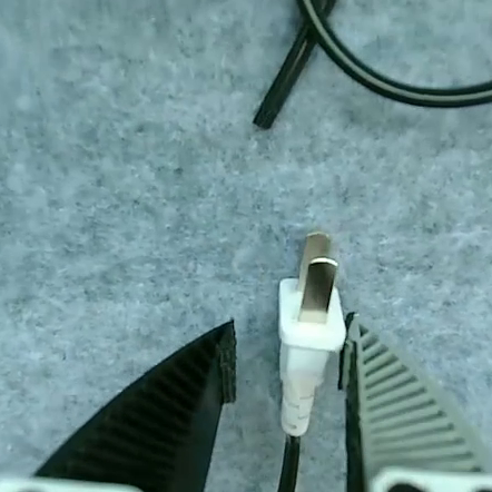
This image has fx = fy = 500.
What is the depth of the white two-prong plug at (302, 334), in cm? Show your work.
Actual size ~ 1.5 cm
Opposite edges: (279, 334), (345, 334)
Size in the image = 345 - 279 = 66 px
Depth = focal length * actual size / size in the image = 500 * 1.5 / 66 = 11.4 cm
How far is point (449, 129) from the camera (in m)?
0.11
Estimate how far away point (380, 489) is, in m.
0.07
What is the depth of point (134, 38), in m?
0.10
